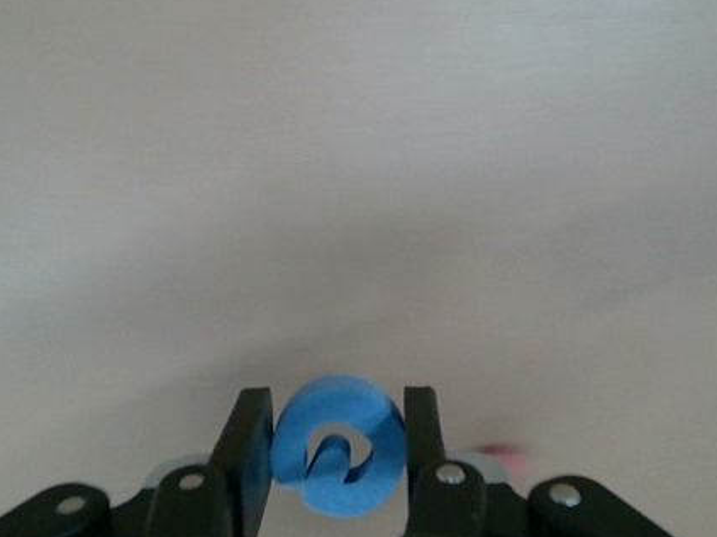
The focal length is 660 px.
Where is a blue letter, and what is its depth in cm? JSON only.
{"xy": [338, 449], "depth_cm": 14.6}
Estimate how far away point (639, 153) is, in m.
0.24
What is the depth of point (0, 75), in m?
0.25
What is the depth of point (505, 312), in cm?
24.9
